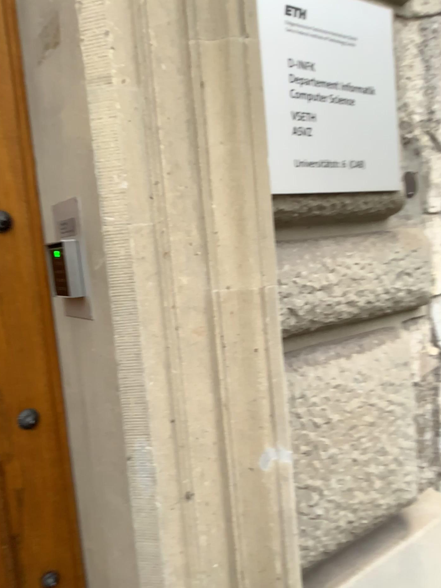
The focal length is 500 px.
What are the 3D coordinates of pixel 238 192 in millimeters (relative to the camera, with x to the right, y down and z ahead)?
(31, -168, 821)

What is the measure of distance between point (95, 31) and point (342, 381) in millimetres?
818

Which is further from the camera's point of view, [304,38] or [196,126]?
[304,38]

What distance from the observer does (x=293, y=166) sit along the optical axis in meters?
0.97

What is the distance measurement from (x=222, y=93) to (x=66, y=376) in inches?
24.9

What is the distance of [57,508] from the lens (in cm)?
109

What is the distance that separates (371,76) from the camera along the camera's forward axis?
1.09 meters

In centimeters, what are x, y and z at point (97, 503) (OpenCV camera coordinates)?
(-24, 41, 98)

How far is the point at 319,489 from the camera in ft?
3.47

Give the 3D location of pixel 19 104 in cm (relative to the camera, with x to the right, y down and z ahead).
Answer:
(-40, -38, 99)

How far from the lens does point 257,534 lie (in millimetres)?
887

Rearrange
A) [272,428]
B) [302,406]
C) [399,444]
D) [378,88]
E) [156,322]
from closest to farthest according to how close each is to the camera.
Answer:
[156,322] < [272,428] < [302,406] < [378,88] < [399,444]

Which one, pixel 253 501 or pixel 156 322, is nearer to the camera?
pixel 156 322

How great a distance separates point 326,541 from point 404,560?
0.30m

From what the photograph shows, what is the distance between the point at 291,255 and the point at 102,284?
1.34 ft

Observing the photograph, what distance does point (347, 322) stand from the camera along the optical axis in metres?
1.19

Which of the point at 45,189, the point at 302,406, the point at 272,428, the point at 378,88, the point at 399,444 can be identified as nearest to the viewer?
the point at 272,428

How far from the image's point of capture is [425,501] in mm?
1285

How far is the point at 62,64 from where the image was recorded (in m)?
0.83

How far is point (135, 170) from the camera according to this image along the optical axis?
771 millimetres

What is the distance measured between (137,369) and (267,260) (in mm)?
280

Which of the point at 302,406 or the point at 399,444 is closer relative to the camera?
the point at 302,406

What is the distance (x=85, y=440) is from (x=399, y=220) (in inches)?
35.7
